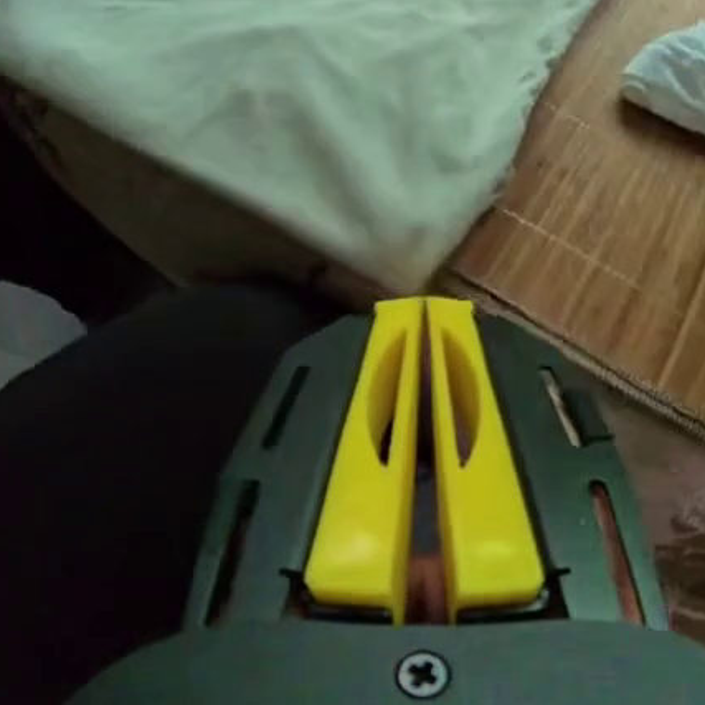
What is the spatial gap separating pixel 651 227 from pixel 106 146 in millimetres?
334

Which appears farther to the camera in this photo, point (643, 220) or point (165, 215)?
point (165, 215)

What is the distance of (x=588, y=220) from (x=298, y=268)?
0.146 meters

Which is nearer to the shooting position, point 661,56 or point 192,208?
point 661,56

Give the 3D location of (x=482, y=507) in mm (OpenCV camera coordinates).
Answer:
(20, 25, 69)

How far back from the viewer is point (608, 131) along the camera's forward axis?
0.198m

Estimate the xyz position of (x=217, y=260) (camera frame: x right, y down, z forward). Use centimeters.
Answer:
(-8.5, -5.6, 27.9)

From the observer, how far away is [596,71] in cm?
20.7

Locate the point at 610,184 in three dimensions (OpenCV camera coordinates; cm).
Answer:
(12.5, -8.4, 19.3)

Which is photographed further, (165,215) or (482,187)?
(165,215)

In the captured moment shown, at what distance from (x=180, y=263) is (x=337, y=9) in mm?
200

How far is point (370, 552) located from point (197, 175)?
0.722ft

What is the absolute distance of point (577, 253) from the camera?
0.189 meters

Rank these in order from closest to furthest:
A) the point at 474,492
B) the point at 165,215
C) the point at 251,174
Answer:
the point at 474,492
the point at 251,174
the point at 165,215

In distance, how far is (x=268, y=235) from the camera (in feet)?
0.754

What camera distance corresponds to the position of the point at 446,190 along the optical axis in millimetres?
192

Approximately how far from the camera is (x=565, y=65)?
21.1 cm

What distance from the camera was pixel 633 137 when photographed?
0.195 m

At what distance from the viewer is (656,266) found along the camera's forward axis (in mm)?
180

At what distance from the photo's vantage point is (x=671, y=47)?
0.173 metres

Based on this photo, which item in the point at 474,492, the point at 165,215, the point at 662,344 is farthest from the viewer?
the point at 165,215

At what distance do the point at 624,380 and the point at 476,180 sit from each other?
0.363 ft
